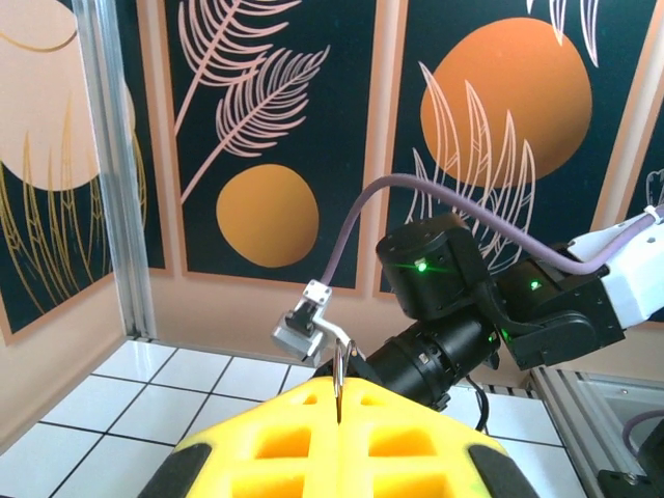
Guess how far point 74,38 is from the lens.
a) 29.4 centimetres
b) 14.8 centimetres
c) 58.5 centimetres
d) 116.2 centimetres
c)

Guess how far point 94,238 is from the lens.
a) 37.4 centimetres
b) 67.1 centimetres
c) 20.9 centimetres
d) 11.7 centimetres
b)

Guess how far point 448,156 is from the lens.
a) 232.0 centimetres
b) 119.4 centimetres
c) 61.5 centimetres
c)

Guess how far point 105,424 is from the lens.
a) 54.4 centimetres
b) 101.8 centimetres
a)

